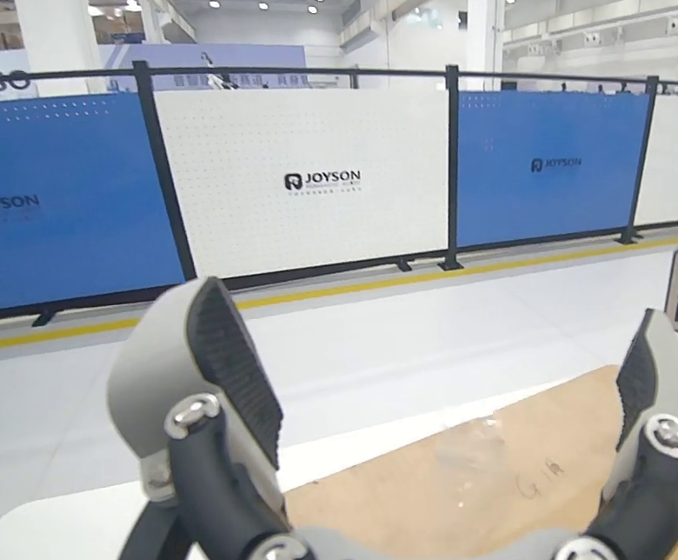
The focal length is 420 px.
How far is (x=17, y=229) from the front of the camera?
2.230 meters

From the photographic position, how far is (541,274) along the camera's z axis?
243.8cm

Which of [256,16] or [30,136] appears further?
[256,16]

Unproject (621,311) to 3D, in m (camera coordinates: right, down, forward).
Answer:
(1.448, 0.163, 1.904)

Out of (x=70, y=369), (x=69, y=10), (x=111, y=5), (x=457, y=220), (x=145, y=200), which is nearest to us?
(x=70, y=369)

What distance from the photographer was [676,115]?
8.336 ft

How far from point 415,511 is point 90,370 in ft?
6.698

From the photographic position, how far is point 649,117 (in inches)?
99.13

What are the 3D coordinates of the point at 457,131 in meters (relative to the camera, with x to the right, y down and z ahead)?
(0.687, -0.878, 2.376)

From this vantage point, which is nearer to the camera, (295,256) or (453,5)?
(295,256)

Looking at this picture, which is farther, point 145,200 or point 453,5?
point 453,5

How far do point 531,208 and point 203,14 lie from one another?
660.9 centimetres

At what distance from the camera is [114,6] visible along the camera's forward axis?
6.465 m

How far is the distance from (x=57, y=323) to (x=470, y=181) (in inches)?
94.20

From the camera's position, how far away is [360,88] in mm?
2299

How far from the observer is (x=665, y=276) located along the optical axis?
222.7 centimetres

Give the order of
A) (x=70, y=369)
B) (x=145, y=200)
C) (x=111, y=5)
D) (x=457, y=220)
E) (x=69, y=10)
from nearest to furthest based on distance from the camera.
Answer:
(x=70, y=369)
(x=145, y=200)
(x=457, y=220)
(x=69, y=10)
(x=111, y=5)

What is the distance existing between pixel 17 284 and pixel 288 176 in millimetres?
1422

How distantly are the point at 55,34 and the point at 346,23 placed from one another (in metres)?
4.320

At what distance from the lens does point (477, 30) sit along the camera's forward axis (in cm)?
599.5

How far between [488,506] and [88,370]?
207.7 centimetres

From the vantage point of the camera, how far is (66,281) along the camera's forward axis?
7.748 feet

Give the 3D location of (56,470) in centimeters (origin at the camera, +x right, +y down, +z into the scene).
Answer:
(-86.3, 58.7, 141.7)
